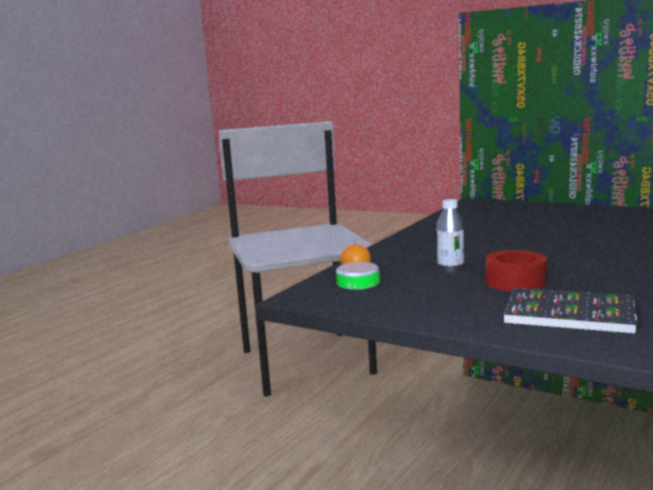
**Find the depth of the can @ <358, 276>. Use m.**
I'd estimate 1.26 m.

**does the bottle @ <450, 238> sit closer to the lens than the book @ <571, 310> does
Yes or no?**
no

**Could you work out the distance between the spot at <601, 263> and the book @ <571, 310>, in m?**
My estimate is 0.33 m.

**I'd like the distance from the camera to the spot at <478, 134>. Use m.**
Its depth is about 2.01 m.

**Please determine whether the spot at <601, 263> is closer to the camera than the spot at <244, 386>. Yes or no?**
yes

**The spot at <439, 362> — depth, in m?**
2.36 m from the camera.

**The spot at <635, 314> and the spot at <383, 257>: which one is nearer to the camera?**
The closer one is the spot at <635, 314>.

**For this image, determine the depth of the spot at <627, 468>. Use m.**
Looks like 1.69 m.

